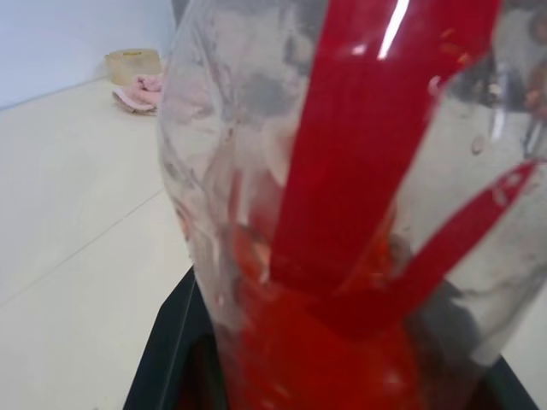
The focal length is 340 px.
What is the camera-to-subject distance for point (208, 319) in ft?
0.204

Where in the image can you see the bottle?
(343, 213)

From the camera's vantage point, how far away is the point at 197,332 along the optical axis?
0.064 meters

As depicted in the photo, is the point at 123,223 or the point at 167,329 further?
the point at 123,223

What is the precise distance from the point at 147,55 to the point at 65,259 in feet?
1.551

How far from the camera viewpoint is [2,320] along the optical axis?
223 millimetres

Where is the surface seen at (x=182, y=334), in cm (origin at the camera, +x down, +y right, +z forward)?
(2.5, -1.7, 6.4)

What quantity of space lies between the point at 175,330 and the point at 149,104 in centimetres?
49.4

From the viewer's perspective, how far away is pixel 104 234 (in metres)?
0.292

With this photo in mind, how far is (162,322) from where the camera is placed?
0.236 feet

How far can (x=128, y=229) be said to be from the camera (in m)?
0.298

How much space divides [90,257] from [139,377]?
0.242 meters

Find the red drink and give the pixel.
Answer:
[368, 171]

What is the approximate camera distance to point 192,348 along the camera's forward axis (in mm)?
63

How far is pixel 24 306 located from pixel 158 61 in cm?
52.2

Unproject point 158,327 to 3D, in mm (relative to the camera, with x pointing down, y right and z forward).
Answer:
(26, -24, 72)

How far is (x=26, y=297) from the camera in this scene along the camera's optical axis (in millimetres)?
238
